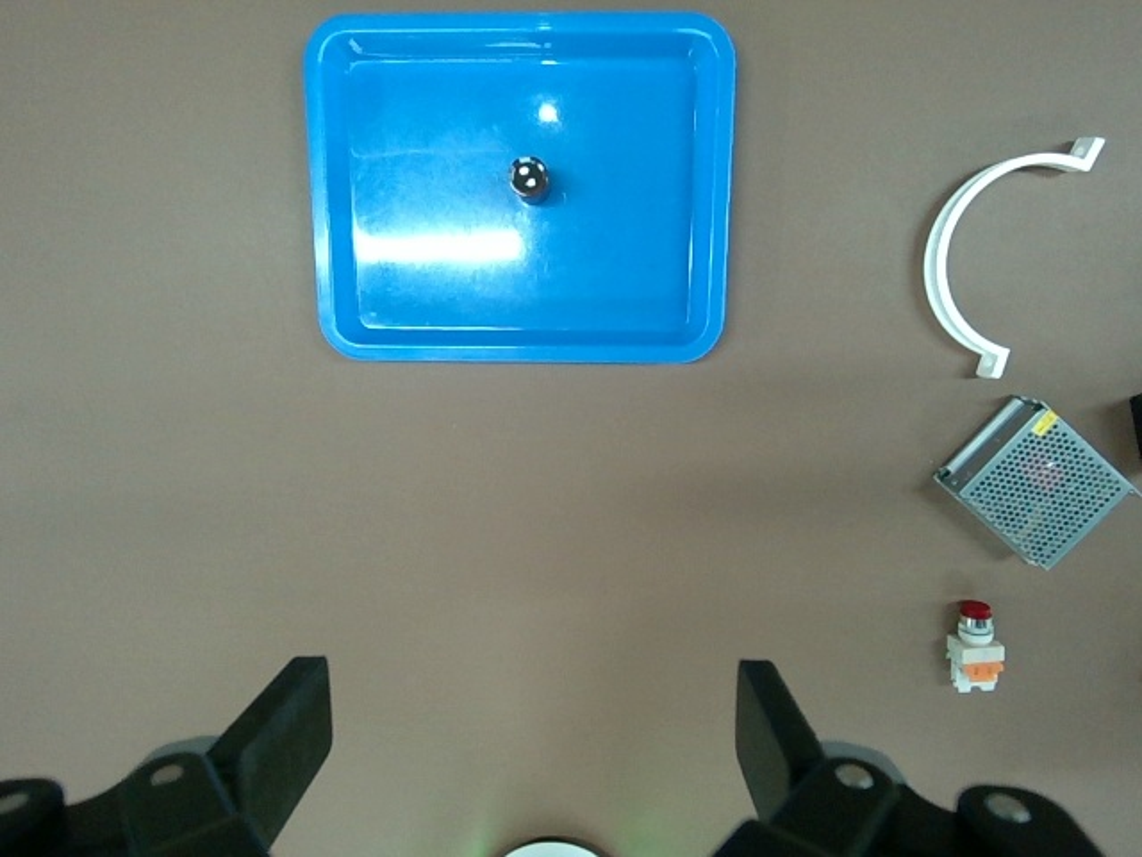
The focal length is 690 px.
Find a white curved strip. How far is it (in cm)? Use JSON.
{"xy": [1084, 152], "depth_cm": 53.9}
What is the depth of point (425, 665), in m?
0.658
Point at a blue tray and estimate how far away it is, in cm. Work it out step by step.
Location: (441, 266)
Edge pixels: (313, 187), (728, 187)
Size in pixels = 728 - 313 = 415 px
Real size ≈ 33.3 cm
Distance from the camera = focal length × real size / size in pixels = 690 × 33.3 / 415 = 55.4 cm
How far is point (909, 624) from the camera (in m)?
0.641
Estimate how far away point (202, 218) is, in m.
0.579
